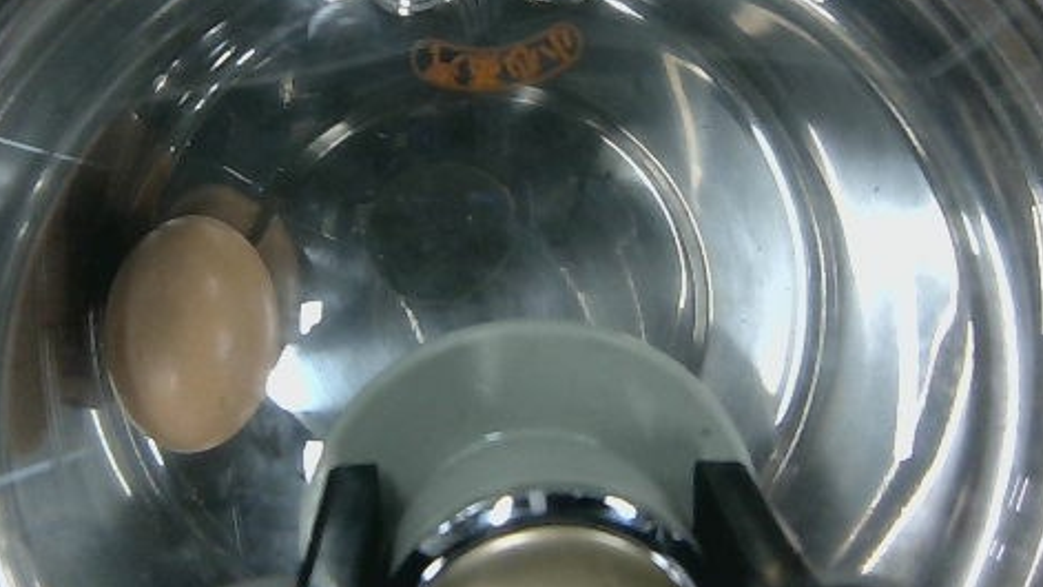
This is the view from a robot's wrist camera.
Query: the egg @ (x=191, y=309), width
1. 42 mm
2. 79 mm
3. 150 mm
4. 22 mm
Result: 1
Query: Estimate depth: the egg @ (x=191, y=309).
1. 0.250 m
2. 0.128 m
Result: 1
